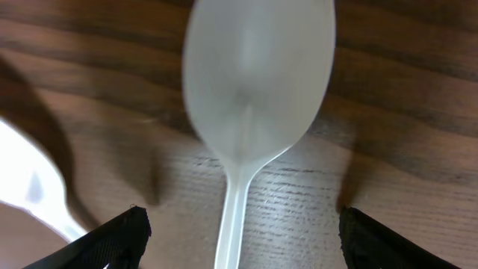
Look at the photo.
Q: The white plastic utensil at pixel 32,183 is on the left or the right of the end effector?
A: left
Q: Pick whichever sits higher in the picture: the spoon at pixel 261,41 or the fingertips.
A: the spoon at pixel 261,41
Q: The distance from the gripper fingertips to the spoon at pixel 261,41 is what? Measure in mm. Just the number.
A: 66
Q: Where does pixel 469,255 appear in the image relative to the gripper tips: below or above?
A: below
